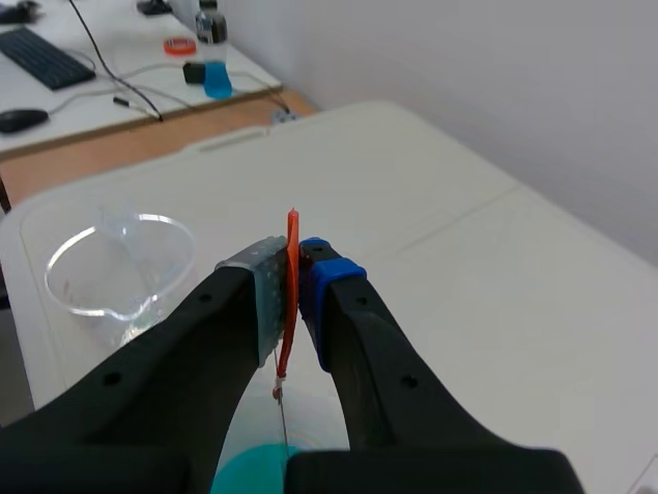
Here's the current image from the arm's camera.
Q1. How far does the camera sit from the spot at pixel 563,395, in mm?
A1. 326 mm

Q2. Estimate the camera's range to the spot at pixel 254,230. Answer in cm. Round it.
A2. 42 cm

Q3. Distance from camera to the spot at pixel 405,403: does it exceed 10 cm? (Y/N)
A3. N

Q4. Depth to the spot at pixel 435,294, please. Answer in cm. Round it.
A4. 39 cm

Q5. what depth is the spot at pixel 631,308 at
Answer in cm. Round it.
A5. 39 cm

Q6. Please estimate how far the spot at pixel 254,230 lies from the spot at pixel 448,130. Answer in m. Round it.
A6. 0.48 m

